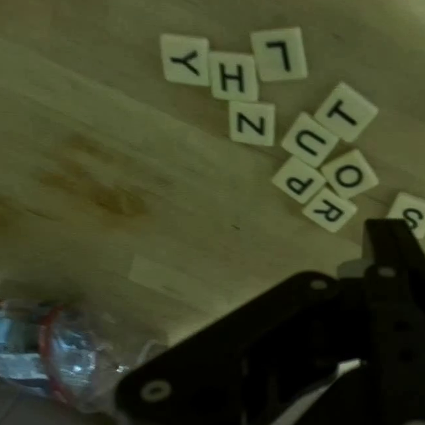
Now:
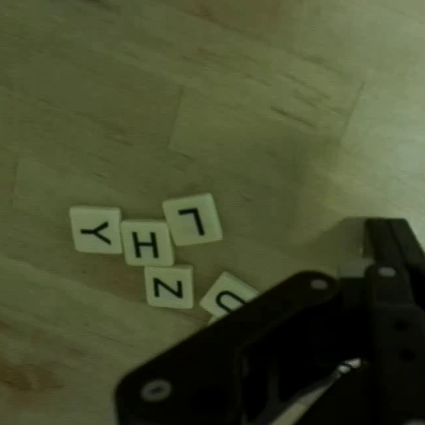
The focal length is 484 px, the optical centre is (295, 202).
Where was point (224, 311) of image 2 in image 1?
[305, 152]
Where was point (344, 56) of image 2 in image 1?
out of view
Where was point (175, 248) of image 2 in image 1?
[260, 83]
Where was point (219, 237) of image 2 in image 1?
[304, 74]
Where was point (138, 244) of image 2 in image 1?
[225, 76]
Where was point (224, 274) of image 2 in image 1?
[304, 114]
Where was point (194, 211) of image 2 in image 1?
[281, 45]
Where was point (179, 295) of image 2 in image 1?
[261, 132]
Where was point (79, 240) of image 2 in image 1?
[168, 68]
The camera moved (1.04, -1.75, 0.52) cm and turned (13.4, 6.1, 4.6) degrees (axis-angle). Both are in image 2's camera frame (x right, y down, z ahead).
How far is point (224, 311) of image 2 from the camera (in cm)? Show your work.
In image 1: (305, 152)
Lens distortion: small
Corrected for the turn = (305, 152) rotated by (-13.4, -6.1, -4.6) degrees = (254, 267)
Shift in y = 267 - 311 = -44 px
Pixels from centre = 267 - 202 = 65 px
Depth = (focal length * move down - pixels from centre * move ahead) / shift = (484 * (-1.75) - 65 * 0.52) / (-44) = (-847 - 33.8) / (-44) = -880.8 / (-44) = 20.0 cm
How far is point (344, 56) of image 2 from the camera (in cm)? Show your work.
In image 1: out of view, so can't triangulate
Estimated depth: about 15.7 cm
